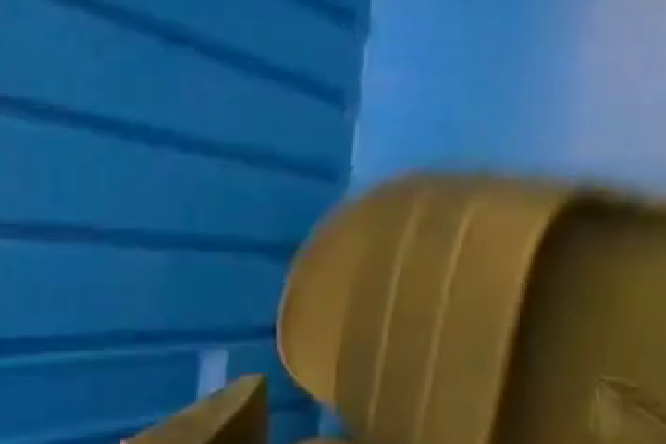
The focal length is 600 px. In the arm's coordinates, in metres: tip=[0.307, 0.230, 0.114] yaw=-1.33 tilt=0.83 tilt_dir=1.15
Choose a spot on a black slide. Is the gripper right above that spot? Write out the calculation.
Black slide: pixel (557, 374)
Going straight down, the gripper lands at: (573, 384)
Error right in the picture ~ -0.005 m
Error up in the picture ~ 0.002 m
Picture right, in the arm's axes = (cos(yaw), sin(yaw)) = (cos(-1.33), sin(-1.33)) = (0.238, -0.971)
Picture up, in the arm's axes = (-sin(yaw), cos(yaw)) = (0.971, 0.238)
Move = error right * picture right + error up * picture up = -0.005 * (0.238, -0.971) + 0.002 * (0.971, 0.238) = (0.001, 0.005) m
Goal = tip + move = (0.307, 0.230) + (0.001, 0.005) = (0.308, 0.235) m
Length of the move = sqrt(0.001**2 + 0.005**2) = 0.005 m
Lined up (within 0.02 m)? 0.005 < 0.02, so yes
